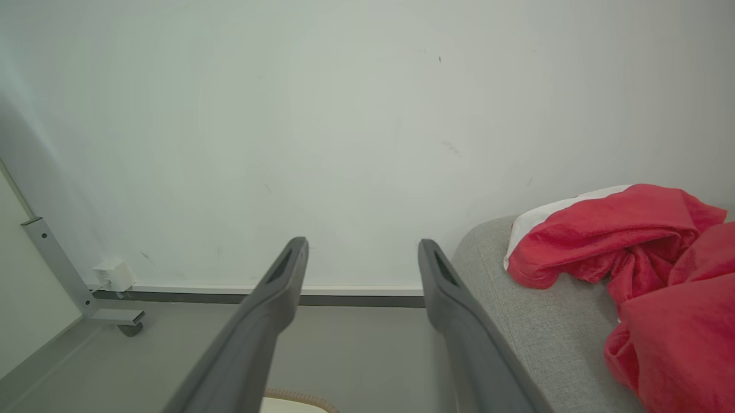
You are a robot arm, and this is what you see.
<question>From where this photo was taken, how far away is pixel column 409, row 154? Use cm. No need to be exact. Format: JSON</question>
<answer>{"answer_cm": 59}</answer>
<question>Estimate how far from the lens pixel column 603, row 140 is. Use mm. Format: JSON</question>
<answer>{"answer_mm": 528}</answer>
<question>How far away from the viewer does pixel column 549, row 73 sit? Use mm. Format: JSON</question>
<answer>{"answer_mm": 493}</answer>
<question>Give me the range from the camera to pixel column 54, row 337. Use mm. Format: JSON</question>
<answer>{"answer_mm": 671}</answer>
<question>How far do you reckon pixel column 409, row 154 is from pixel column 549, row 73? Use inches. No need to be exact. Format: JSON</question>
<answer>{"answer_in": 11}</answer>
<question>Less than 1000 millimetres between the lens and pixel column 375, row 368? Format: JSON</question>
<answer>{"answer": true}</answer>
